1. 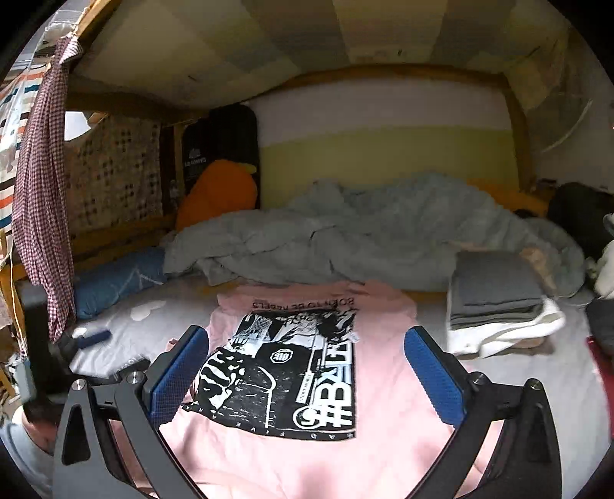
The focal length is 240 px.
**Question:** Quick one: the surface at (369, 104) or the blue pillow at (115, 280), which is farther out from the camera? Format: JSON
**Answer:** {"estimate": "surface at (369, 104)"}

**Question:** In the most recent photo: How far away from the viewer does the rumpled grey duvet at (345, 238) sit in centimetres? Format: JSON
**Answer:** {"estimate_cm": 68.0}

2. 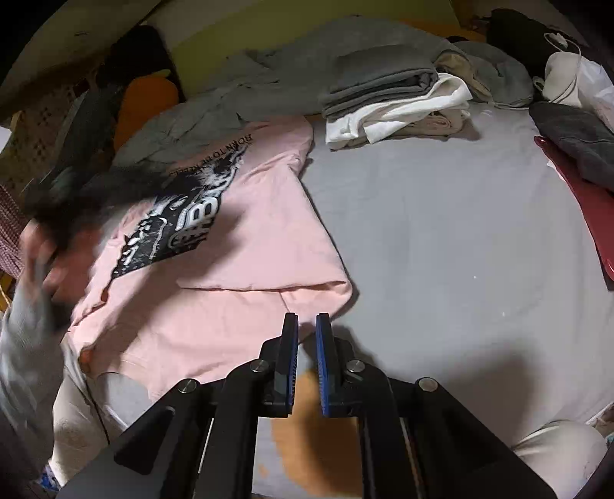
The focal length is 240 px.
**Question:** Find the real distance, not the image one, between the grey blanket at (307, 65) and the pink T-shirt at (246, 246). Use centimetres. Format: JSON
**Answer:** {"estimate_cm": 69.7}

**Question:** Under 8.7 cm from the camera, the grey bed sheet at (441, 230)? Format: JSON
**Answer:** {"estimate": false}

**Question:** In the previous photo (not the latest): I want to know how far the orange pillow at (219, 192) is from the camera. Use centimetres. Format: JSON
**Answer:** {"estimate_cm": 105.5}

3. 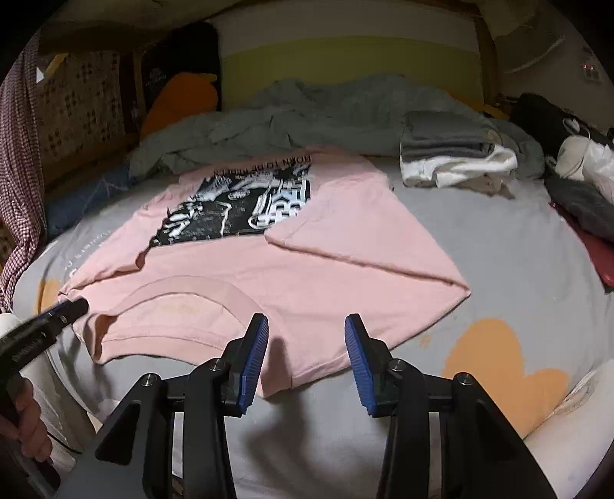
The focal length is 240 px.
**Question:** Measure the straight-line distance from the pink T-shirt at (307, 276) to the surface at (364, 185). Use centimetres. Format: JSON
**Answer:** {"estimate_cm": 17.2}

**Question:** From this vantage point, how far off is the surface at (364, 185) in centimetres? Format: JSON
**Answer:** {"estimate_cm": 29.1}

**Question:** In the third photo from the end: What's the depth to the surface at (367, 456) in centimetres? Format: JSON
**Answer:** {"estimate_cm": 17.2}

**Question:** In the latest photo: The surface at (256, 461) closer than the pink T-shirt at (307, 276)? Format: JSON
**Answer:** {"estimate": true}

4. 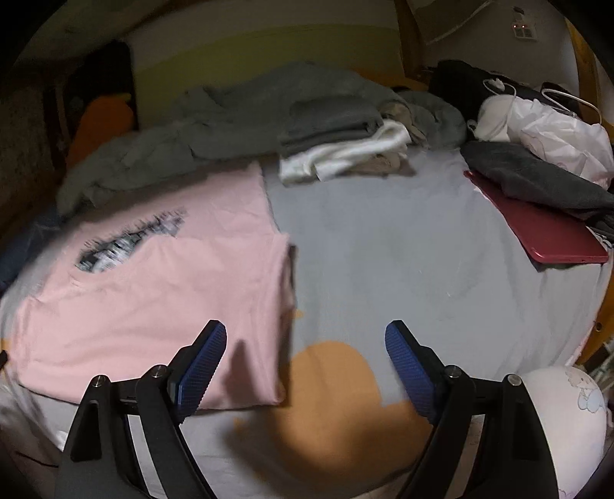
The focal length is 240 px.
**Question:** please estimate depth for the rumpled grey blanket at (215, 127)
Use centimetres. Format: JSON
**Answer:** {"estimate_cm": 55.0}

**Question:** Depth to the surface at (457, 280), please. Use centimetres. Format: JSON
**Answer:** {"estimate_cm": 16.5}

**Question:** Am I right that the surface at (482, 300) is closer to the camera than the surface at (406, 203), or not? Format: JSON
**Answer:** {"estimate": true}

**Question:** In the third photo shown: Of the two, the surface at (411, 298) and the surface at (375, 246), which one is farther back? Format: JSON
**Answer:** {"estimate": "surface at (375, 246)"}

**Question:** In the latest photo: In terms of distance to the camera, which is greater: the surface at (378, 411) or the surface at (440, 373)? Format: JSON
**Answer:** {"estimate": "surface at (378, 411)"}

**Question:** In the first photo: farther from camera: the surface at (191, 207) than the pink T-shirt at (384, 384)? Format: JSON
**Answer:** {"estimate": true}

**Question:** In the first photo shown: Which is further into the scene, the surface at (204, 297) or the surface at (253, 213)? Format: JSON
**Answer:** {"estimate": "surface at (253, 213)"}

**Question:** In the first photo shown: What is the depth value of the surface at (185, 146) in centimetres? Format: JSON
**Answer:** {"estimate_cm": 116.5}

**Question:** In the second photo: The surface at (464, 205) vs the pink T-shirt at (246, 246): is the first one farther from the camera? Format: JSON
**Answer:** {"estimate": false}

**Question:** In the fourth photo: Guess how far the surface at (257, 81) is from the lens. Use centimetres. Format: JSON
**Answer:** {"estimate_cm": 74.1}

